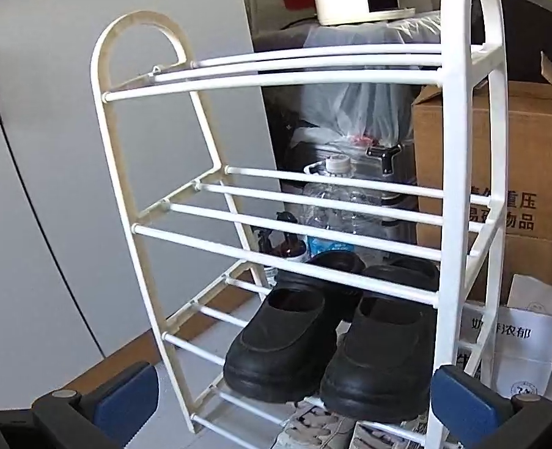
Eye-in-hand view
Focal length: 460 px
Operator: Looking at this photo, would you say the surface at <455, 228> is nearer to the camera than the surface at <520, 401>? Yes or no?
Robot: No.
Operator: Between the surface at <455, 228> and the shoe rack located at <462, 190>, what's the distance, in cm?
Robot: About 2.9 centimetres.
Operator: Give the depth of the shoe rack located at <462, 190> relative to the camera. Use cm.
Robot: About 28.4 centimetres.
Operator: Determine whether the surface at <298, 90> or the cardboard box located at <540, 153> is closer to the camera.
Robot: The cardboard box located at <540, 153>.
